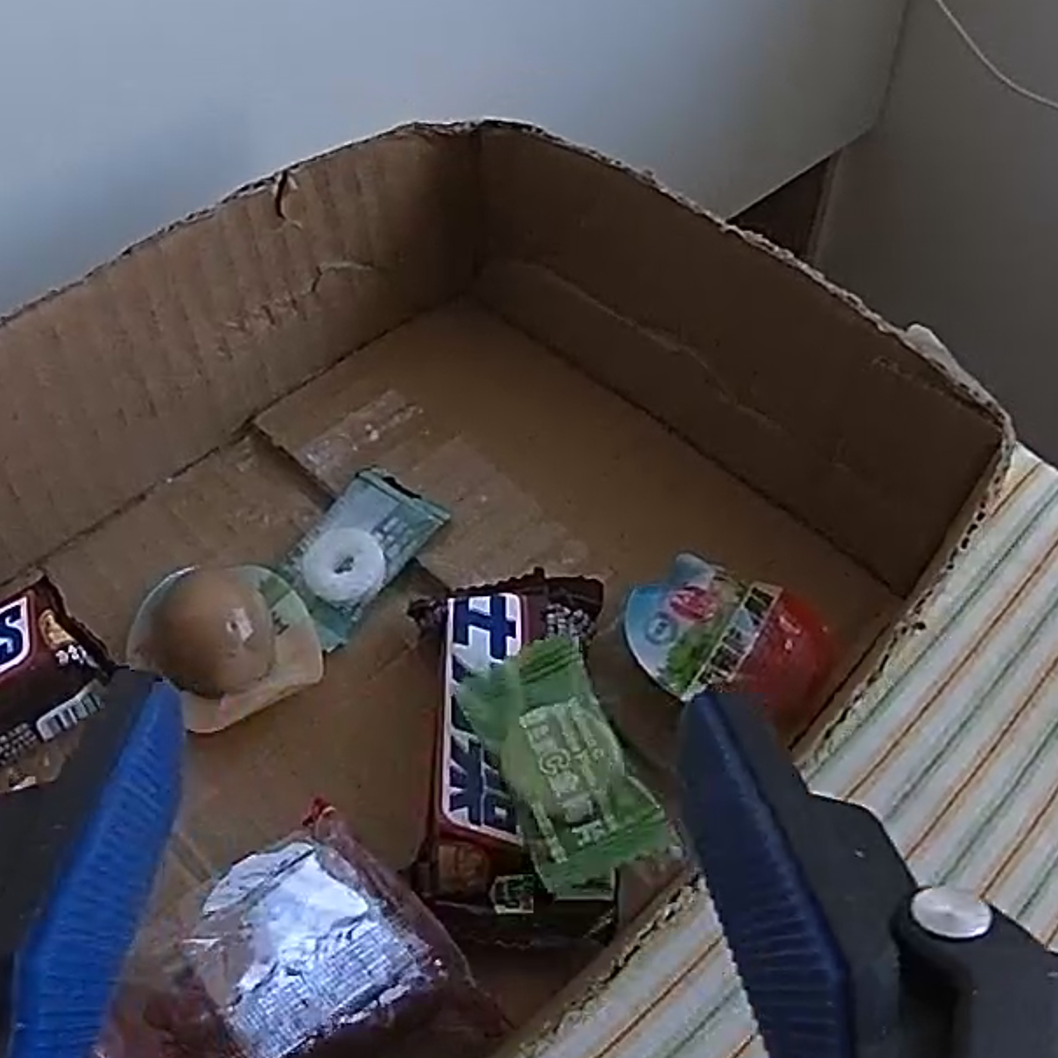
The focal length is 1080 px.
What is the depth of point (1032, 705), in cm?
21.9
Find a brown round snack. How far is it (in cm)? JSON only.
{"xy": [212, 635], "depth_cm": 22.1}
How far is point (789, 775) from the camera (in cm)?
10.1
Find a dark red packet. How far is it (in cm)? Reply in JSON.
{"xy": [291, 967], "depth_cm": 14.8}
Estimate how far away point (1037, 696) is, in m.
0.220
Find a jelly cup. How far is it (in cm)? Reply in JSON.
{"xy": [721, 635], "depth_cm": 20.8}
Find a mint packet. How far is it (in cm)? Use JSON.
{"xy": [352, 548], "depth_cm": 24.5}
